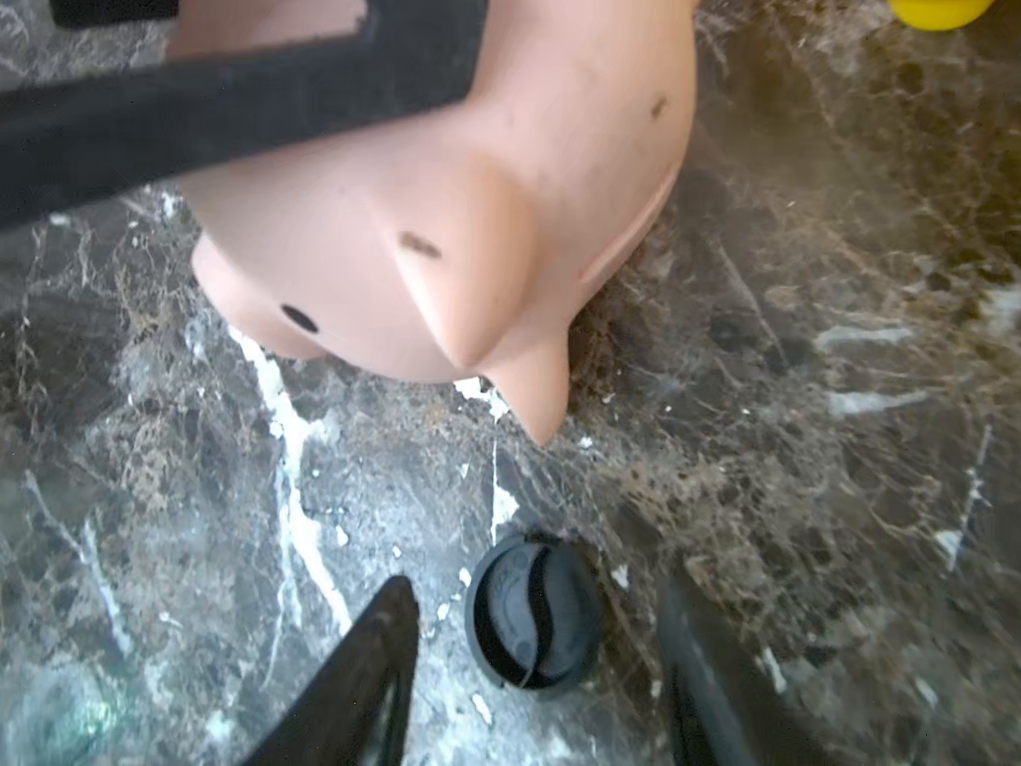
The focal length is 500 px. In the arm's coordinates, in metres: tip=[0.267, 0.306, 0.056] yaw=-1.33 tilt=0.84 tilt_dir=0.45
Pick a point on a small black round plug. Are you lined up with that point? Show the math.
Small black round plug: at (533, 624)
Where the gripper would land if it went straight down: (570, 578)
Offset right in the picture ≈ -0.011 m
Offset up in the picture ≈ -0.011 m
Picture right, in the arm's axes = (cos(yaw), sin(yaw)) = (cos(-1.33), sin(-1.33)) = (0.238, -0.971)
Picture up, in the arm's axes = (-sin(yaw), cos(yaw)) = (0.971, 0.238)
Move = offset right · picture right + offset up · picture up = -0.011 · (0.238, -0.971) + (-0.011) · (0.971, 0.238) = (-0.013, 0.008) m
Goal = tip + move = (0.267, 0.306) + (-0.013, 0.008) = (0.254, 0.314) m
Distance to move = √((-0.013)² + 0.008²) = 0.015 m
Lined up (within 0.02 m)? 0.015 < 0.02, so yes
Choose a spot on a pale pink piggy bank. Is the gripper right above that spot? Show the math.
Pale pink piggy bank: at (441, 185)
Where the gripper would land if it went straight down: (570, 578)
Offset right in the picture ≈ -0.005 m
Offset up in the picture ≈ 0.057 m
Picture right, in the arm's axes = (cos(yaw), sin(yaw)) = (cos(-1.33), sin(-1.33)) = (0.238, -0.971)
Picture up, in the arm's axes = (-sin(yaw), cos(yaw)) = (0.971, 0.238)
Move = offset right · picture right + offset up · picture up = -0.005 · (0.238, -0.971) + 0.057 · (0.971, 0.238) = (0.054, 0.018) m
Goal = tip + move = (0.267, 0.306) + (0.054, 0.018) = (0.321, 0.324) m
Distance to move = √(0.054² + 0.018²) = 0.057 m
Lined up (within 0.02 m)? 0.057 ≥ 0.02, so no
